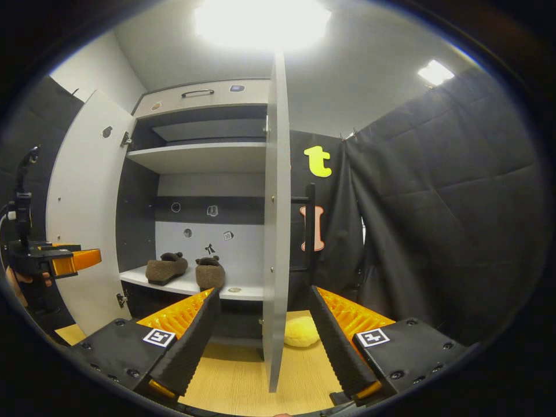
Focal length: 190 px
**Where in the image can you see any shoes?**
(168, 268)

